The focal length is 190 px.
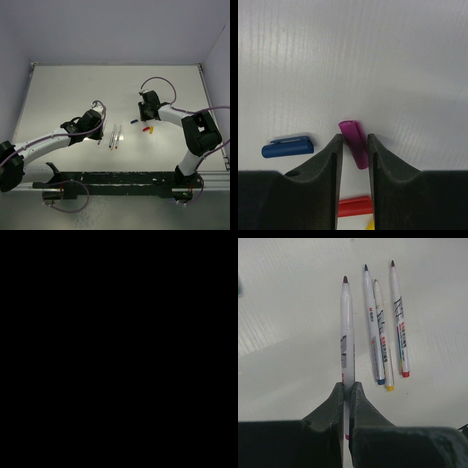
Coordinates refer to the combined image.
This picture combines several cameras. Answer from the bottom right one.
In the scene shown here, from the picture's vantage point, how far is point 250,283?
0.181m

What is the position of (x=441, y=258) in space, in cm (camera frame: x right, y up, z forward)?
(10.5, 11.2, 21.6)

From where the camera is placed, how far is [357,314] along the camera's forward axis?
0.681 feet

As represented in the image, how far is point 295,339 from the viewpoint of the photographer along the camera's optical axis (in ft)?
0.653

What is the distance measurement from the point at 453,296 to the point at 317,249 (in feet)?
0.557

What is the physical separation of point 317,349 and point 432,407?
17.6 cm

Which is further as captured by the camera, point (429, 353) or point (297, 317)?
point (429, 353)

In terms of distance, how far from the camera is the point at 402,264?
0.681 ft

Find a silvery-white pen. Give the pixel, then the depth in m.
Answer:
(347, 329), 0.127 m

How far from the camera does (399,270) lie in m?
0.208

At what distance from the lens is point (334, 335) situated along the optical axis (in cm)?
20.7

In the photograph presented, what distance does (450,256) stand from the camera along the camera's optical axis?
218 mm

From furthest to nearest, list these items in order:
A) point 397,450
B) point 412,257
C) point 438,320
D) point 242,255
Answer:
point 438,320, point 412,257, point 242,255, point 397,450

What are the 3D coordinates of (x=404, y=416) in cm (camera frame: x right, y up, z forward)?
(6.9, -8.5, 24.6)

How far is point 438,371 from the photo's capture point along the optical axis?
0.244 metres

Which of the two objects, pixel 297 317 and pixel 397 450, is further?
pixel 297 317

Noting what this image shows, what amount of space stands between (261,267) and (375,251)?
4.57 inches

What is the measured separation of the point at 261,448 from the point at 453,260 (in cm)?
26.6
